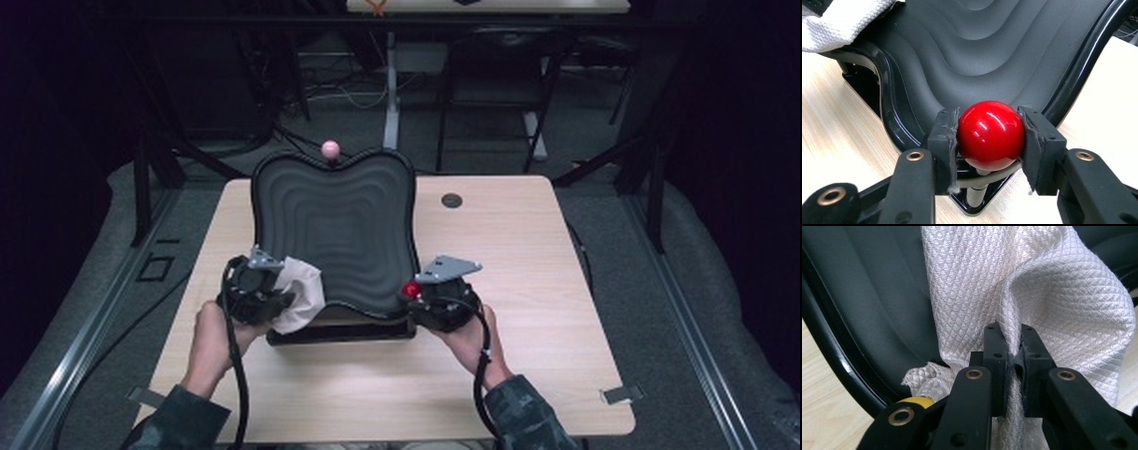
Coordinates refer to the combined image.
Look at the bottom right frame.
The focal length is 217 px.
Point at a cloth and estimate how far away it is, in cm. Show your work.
Position in the image: (1028, 296)
Edges: (932, 307), (1134, 315)
Apparent span = sqrt((1134 - 932)^2 + (315 - 307)^2) = 202 px
Physical span ≈ 11.1 cm
Depth = focal length * physical span / apparent span = 217 * 11.1 / 202 = 11.9 cm
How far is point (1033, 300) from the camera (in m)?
0.121
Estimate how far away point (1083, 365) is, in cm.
11.9
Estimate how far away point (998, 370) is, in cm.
8.2
